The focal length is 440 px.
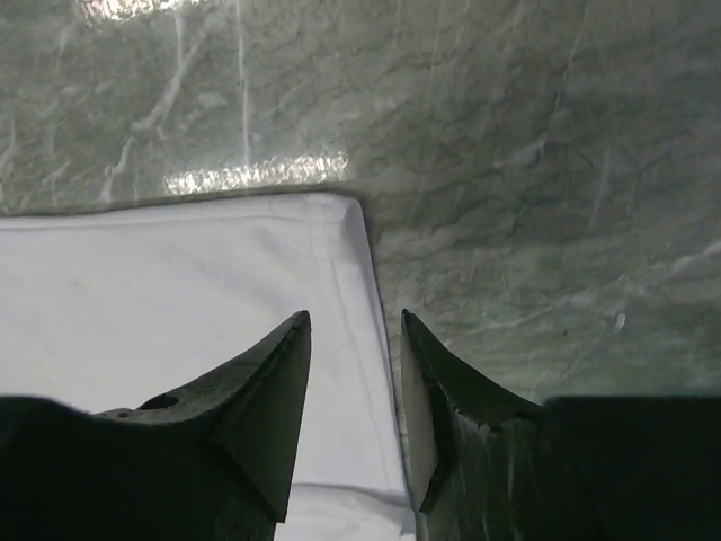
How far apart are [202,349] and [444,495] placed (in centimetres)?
18.2

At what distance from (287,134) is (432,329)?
0.10m

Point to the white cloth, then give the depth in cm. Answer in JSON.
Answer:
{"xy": [170, 282], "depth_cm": 19.8}

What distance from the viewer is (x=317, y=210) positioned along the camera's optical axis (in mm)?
167

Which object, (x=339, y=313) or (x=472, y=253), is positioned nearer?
(x=472, y=253)

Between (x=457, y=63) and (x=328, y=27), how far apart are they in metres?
0.04

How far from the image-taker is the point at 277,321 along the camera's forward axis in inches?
7.98

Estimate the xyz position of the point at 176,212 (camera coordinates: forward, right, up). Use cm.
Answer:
(17.6, -7.7, 2.2)

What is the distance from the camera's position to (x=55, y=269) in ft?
0.67

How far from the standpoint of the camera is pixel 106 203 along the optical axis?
7.00 inches

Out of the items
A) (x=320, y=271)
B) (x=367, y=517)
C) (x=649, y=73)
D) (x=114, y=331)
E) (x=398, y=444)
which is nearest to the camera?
(x=649, y=73)

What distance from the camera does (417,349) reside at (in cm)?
10.8

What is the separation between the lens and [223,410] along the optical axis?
2.79 inches

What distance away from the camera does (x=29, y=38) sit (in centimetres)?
14.4

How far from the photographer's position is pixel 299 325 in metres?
0.13

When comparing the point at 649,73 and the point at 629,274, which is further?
the point at 629,274

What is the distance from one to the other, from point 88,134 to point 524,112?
0.15 m

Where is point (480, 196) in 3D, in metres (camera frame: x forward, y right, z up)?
(0.155, 0.039, 0.025)
